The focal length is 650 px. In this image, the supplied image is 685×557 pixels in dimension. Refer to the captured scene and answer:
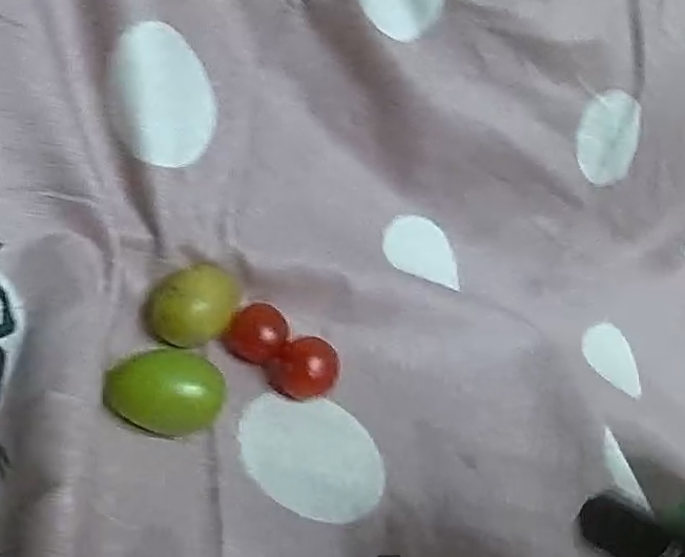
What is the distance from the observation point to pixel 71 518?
156 millimetres

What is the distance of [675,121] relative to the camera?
18.01 inches

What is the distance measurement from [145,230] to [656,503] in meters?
0.348

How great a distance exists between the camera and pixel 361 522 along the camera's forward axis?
0.249 metres

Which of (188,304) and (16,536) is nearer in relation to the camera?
(16,536)

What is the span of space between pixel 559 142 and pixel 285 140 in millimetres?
198

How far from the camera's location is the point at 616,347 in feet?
1.657

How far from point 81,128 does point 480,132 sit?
0.243m

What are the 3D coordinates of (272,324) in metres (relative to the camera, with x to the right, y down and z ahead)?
(-0.032, 0.021, 0.291)

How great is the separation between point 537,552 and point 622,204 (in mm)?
306

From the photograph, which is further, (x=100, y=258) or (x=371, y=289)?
(x=371, y=289)

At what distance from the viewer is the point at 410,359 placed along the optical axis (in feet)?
1.137

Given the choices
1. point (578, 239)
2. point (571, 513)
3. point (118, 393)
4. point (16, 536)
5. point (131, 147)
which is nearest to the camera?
point (16, 536)

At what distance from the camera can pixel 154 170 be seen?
0.282 metres

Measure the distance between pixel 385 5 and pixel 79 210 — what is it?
0.676 ft

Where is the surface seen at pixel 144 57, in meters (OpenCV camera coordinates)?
(-0.085, -0.105, 0.277)

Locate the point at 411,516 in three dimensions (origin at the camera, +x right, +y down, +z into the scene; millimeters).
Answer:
(32, 100, 264)

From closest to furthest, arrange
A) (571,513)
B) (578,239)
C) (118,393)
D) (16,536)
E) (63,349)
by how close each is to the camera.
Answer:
1. (16,536)
2. (63,349)
3. (118,393)
4. (571,513)
5. (578,239)

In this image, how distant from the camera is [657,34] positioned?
419 millimetres

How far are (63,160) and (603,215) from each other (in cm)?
39.3

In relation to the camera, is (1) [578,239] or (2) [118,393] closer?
(2) [118,393]

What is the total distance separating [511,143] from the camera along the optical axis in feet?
1.350

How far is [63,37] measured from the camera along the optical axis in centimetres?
26.0
